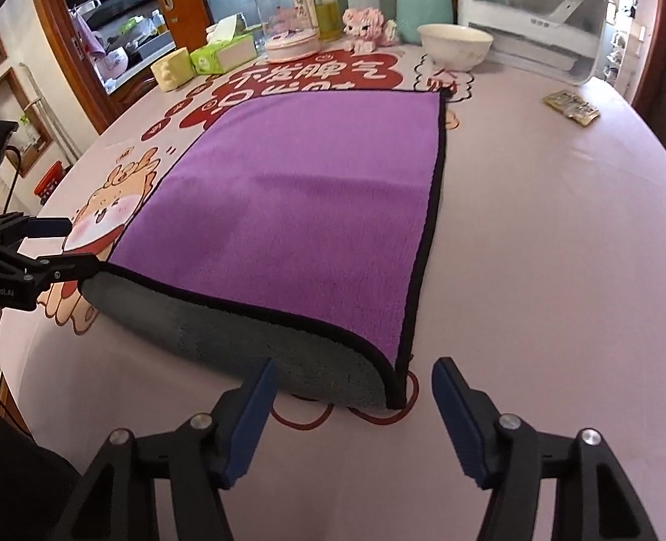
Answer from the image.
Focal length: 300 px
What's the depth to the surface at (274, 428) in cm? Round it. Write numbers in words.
Fifteen centimetres

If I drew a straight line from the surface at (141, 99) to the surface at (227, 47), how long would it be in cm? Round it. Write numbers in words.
Thirty-two centimetres

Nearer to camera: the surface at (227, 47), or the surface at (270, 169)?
The surface at (270, 169)

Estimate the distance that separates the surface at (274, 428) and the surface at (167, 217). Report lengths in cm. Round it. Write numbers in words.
Twenty-two centimetres

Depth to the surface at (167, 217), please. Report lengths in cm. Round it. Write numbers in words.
Twenty-six centimetres

